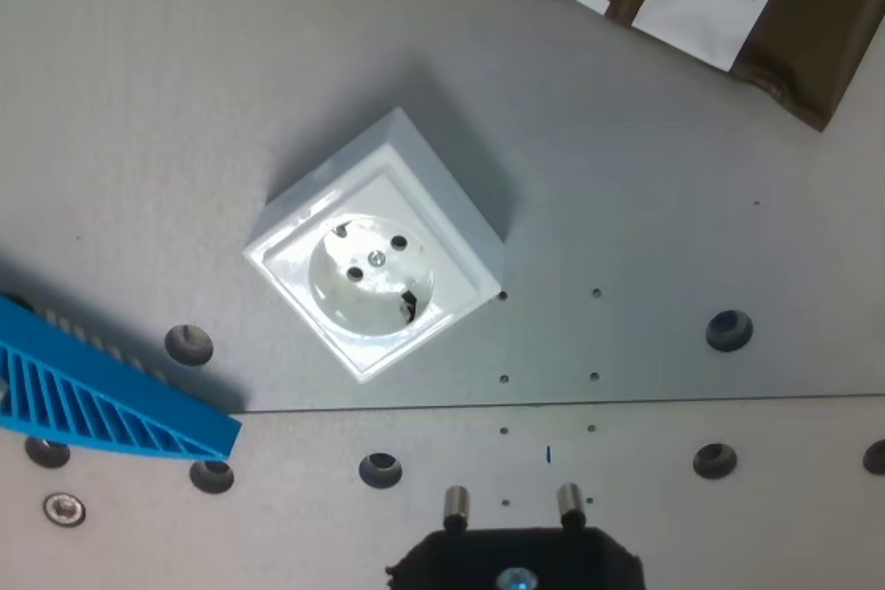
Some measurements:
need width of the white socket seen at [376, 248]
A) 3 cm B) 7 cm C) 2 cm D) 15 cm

B) 7 cm

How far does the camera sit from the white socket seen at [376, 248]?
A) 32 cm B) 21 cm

A) 32 cm

